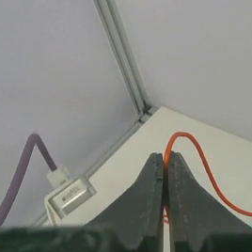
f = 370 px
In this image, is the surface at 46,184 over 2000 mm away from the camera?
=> No.
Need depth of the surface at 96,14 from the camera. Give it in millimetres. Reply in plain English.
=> Along the camera's viewing axis, the surface at 96,14 is 765 mm out.
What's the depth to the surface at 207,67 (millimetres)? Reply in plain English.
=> In this image, the depth of the surface at 207,67 is roughly 684 mm.
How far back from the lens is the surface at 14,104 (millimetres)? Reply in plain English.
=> From the look of it, the surface at 14,104 is 712 mm from the camera.
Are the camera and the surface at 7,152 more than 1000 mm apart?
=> No.
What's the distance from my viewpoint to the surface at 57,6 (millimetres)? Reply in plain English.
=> From the look of it, the surface at 57,6 is 697 mm from the camera.
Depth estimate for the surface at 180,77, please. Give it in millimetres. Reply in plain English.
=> Looking through the camera, the surface at 180,77 is about 770 mm away.
